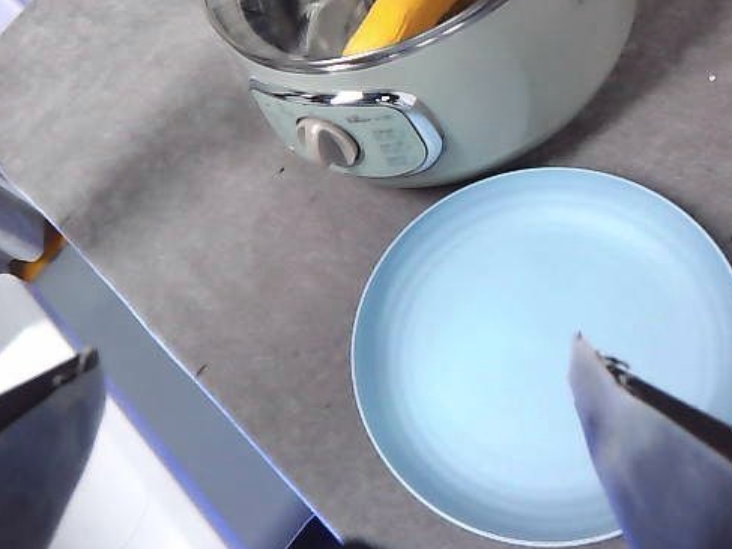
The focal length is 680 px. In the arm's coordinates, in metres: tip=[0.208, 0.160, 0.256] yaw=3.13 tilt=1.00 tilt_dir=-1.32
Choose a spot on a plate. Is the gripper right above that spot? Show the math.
Plate: at (531, 257)
Where the gripper would land: (520, 545)
Error right in the image ≈ 0.025 m
Error up in the image ≈ 0.151 m
Image right, in the arm's axes = (cos(yaw), sin(yaw)) = (cos(3.13), sin(3.13)) = (-1.000, 0.012)
Image up, in the arm's axes = (-sin(yaw), cos(yaw)) = (-0.012, -1.000)
Move = error right · image right + error up · image up = 0.025 · (-1.000, 0.012) + 0.151 · (-0.012, -1.000) = (-0.027, -0.151) m
New position = tip + move = (0.208, 0.160) + (-0.027, -0.151) = (0.181, 0.009) m
Distance to move = √((-0.027)² + (-0.151)²) = 0.153 m
Lined up (within 0.02 m)? 0.153 ≥ 0.02, so no
